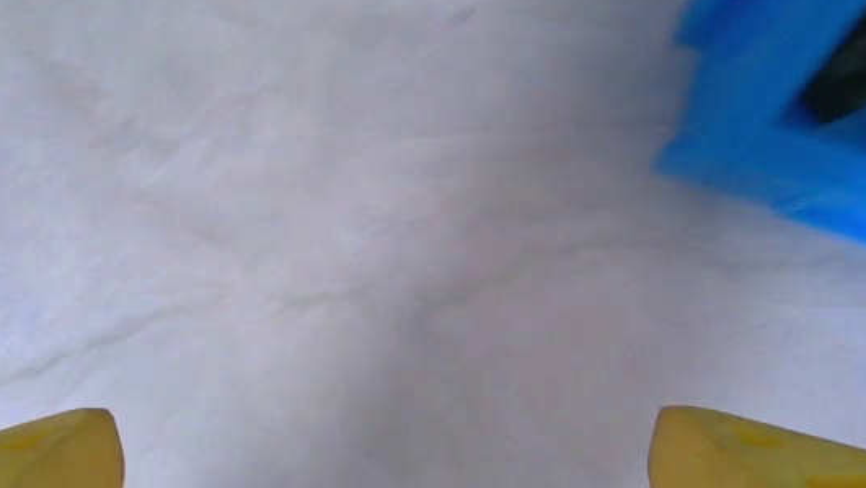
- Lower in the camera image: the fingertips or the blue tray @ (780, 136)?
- the fingertips
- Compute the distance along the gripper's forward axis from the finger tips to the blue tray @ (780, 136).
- 10.0 cm
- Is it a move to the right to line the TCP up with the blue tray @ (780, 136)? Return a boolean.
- true
